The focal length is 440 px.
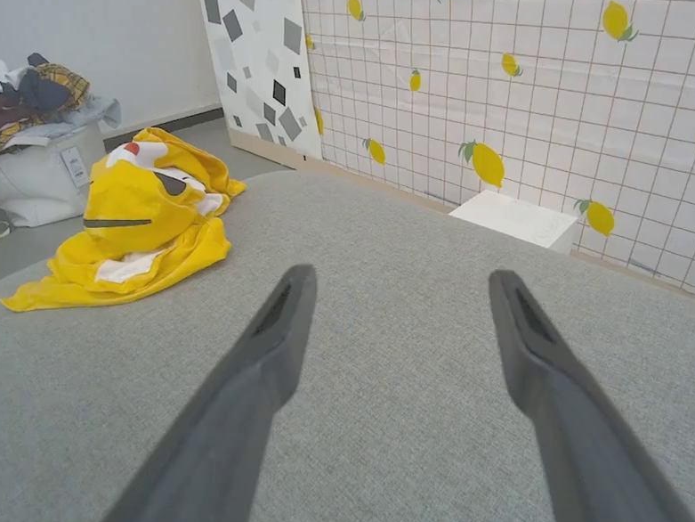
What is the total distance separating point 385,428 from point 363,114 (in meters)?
1.02

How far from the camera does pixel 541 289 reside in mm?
341

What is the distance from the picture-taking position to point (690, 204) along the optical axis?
68.6 cm

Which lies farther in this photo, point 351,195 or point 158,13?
point 158,13

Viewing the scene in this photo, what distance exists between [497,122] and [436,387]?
75.9 centimetres

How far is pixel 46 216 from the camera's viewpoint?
135.7 centimetres

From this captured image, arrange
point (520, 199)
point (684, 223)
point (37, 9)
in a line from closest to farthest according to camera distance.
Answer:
point (684, 223)
point (520, 199)
point (37, 9)

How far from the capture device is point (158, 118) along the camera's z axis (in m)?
1.92

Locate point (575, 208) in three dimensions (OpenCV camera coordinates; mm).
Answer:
(461, -104, 843)

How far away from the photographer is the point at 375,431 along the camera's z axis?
0.25 m

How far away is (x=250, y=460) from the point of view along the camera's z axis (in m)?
0.08

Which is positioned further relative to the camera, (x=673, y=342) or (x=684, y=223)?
(x=684, y=223)

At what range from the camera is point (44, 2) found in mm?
1522

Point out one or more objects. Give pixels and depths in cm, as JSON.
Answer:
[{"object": "shirt", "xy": [141, 218], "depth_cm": 37.5}]

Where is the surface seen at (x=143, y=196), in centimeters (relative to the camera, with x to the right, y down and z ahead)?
(-16.5, -5.3, 37.0)

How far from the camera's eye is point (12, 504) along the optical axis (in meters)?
0.25

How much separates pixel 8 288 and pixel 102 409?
0.776 feet

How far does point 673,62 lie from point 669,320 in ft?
1.77
